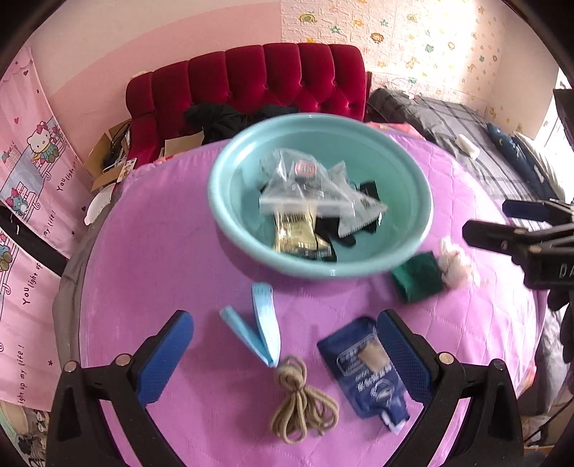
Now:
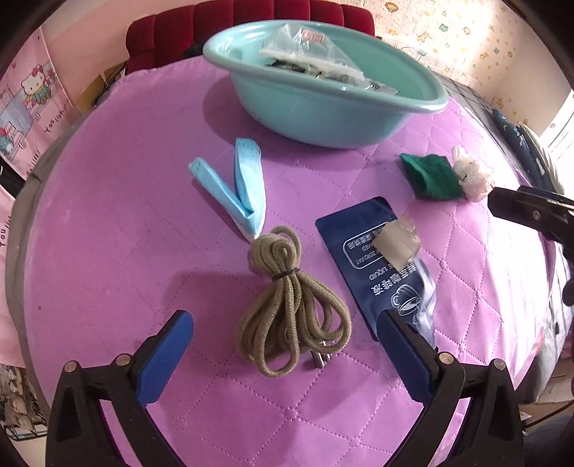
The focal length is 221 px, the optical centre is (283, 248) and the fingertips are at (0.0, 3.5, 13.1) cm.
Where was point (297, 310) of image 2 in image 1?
[304, 409]
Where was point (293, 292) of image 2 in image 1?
[301, 400]
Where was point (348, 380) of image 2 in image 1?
[341, 442]
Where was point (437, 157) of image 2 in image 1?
[423, 255]
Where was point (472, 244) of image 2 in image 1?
[449, 330]
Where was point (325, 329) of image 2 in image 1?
[323, 417]
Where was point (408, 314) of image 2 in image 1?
[383, 399]
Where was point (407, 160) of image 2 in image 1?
[393, 273]
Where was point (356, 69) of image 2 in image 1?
[347, 201]
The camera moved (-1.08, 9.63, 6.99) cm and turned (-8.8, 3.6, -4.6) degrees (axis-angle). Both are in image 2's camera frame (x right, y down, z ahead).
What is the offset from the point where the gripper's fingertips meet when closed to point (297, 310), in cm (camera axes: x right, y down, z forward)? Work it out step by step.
Match in image 1: (304, 409)
Lens distortion: too large to triangulate
Depth by eye ≈ 13.5 cm
Right of the camera = (x - centre x) × depth / focal length = (297 - 283) × 13.5 / 221 = 0.9 cm
Down from the camera = (y - centre y) × depth / focal length = (310 - 248) × 13.5 / 221 = 3.8 cm
Offset = (right, down, depth) - fingertips = (0.9, 3.8, 13.5) - (0.0, 3.5, 13.1) = (0.9, 0.3, 0.4) cm
Would the fingertips close on that exact spot? yes
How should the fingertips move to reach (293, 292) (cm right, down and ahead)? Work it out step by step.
Match in image 1: (301, 400)
Lens distortion: too large to triangulate
Depth by eye ≈ 13.7 cm
Right of the camera = (x - centre x) × depth / focal length = (293 - 283) × 13.7 / 221 = 0.6 cm
Down from the camera = (y - centre y) × depth / focal length = (292 - 248) × 13.7 / 221 = 2.7 cm
Offset = (right, down, depth) - fingertips = (0.6, 2.7, 13.7) - (0.0, 3.5, 13.1) = (0.6, -0.8, 0.6) cm
Would the fingertips close on that exact spot? maybe
